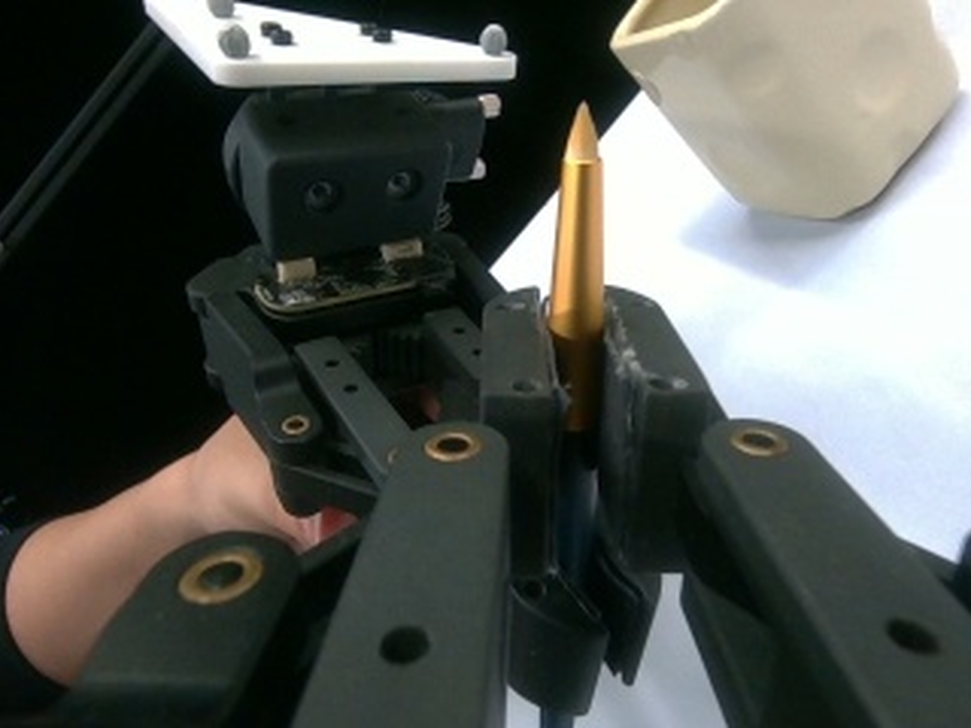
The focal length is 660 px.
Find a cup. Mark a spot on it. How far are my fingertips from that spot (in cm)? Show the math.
Where the fingertips would meet: pixel (570, 402), depth ≈ 11.2 cm
Cup: pixel (787, 92), depth ≈ 23.0 cm
Ahead = object depth − fingertip depth = 23.0 − 11.2 = 11.8 cm
Right of the fingertips ≈ 8.6 cm
Down from the fingertips ≈ -10.2 cm
Total distance = √(ahead² + right² + down²) = √(11.8² + 8.6² + (-10.2)²) = 17.8 cm
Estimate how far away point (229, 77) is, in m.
0.122
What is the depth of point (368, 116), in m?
0.148
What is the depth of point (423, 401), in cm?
17.4
